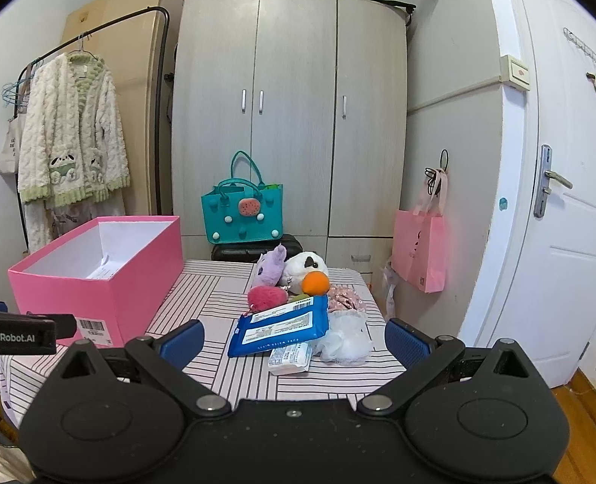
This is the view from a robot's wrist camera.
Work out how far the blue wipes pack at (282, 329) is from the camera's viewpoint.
Around 31.6 centimeters.
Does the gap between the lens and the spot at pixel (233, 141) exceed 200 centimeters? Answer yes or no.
No.
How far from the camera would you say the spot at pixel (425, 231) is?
Around 91.3 centimeters.
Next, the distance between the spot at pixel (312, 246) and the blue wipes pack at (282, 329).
Around 100.1 centimeters.
